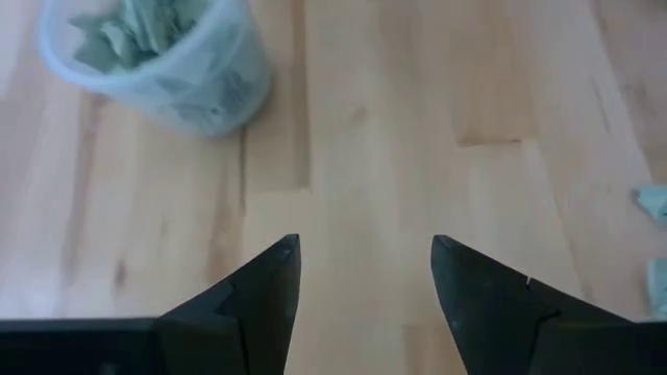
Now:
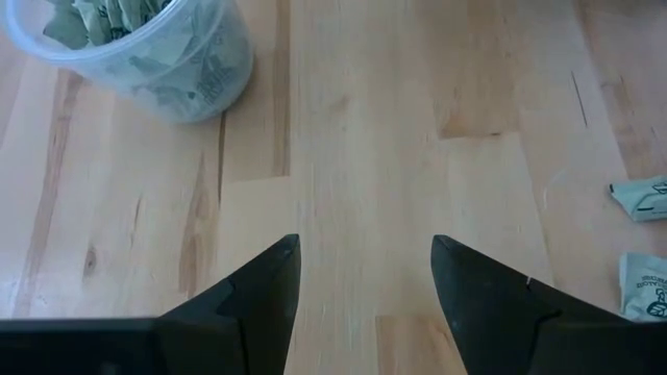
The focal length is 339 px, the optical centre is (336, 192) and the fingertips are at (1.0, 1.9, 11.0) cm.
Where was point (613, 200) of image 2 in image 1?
[638, 205]
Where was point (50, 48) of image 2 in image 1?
[82, 73]
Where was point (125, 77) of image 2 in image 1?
[152, 97]
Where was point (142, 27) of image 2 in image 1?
[168, 51]
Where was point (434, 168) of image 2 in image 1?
[453, 176]
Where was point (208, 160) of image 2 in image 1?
[231, 174]
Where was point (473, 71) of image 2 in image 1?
[490, 79]
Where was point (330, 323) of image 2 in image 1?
[355, 331]
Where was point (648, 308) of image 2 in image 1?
out of view
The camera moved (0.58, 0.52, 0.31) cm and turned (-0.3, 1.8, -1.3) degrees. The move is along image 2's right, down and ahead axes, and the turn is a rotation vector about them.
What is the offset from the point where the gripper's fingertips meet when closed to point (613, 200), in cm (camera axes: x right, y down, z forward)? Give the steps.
Match in image 1: (638, 205)
Lens distortion: small
Without the rotation = (638, 205) rotated by (0.3, -1.8, 1.3) degrees = (619, 209)
Disparity in y = 209 - 200 = 9 px, too small to triangulate
Estimated depth ≈ 16.8 cm
Right of the camera ≈ 14.0 cm
Down from the camera ≈ 0.4 cm
Offset = (right, down, depth) - fingertips = (14.0, 0.4, 16.8) - (1.0, 1.9, 11.0) = (13.0, -1.5, 5.8) cm
If I closed now, would that point be between the fingertips? no
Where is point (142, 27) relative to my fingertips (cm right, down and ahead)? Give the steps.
Match in image 1: (168, 51)
Lens distortion: small
Without the rotation = (168, 51) rotated by (0.3, -1.8, 1.3) degrees = (157, 43)
Disparity in y = 43 - 27 = 16 px
Pixels from centre = 43 - 192 = -149 px
Depth = (focal length · move down - pixels from centre · move ahead) / disparity = (339 · 0.52 - (-149) · 0.31) / 16 = (176.28 - (-46.19)) / 16 = 222.47 / 16 = 13.9 cm
Right of the camera ≈ -8.1 cm
Down from the camera ≈ -6.9 cm
Offset = (right, down, depth) - fingertips = (-8.1, -6.9, 13.9) - (1.0, 1.9, 11.0) = (-9.1, -8.8, 2.9) cm
If I closed now, would that point be between the fingertips? no
